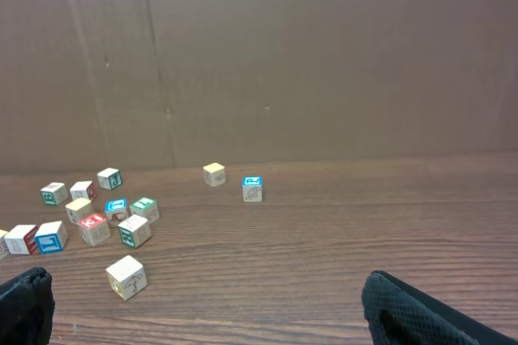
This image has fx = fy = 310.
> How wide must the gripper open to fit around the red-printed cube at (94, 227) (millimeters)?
39 mm
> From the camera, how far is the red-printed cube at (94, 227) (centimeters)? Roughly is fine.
43 cm
